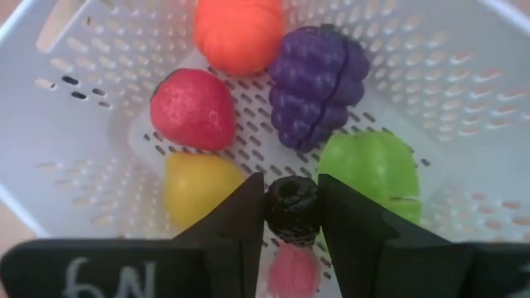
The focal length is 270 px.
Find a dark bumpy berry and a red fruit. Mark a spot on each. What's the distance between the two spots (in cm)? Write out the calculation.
Dark bumpy berry: pixel (291, 210), depth ≈ 9.3 cm
Red fruit: pixel (192, 103), depth ≈ 13.1 cm
Difference in the image plane ≈ 6.2 cm
Depth difference = 13.1 - 9.3 = 3.8 cm
Straight-line distance = √(difference in the image plane² + depth difference²) = √(6.2² + 3.8²) = 7.3 cm
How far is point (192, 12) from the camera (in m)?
0.15
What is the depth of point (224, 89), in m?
0.14
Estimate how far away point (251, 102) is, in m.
0.17
